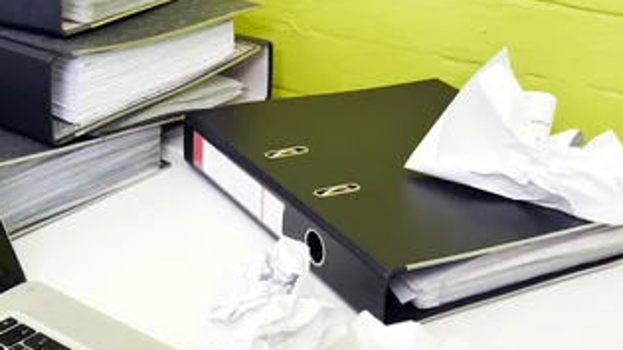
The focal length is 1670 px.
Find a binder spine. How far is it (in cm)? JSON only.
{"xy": [293, 226], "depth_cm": 133.2}
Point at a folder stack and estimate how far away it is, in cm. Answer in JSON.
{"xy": [38, 16], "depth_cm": 137.9}
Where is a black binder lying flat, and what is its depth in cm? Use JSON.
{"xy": [372, 192], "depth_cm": 132.9}
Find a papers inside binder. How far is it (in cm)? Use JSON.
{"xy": [517, 263], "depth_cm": 128.3}
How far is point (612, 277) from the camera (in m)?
1.318
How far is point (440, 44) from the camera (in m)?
1.616
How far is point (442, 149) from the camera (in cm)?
134.5
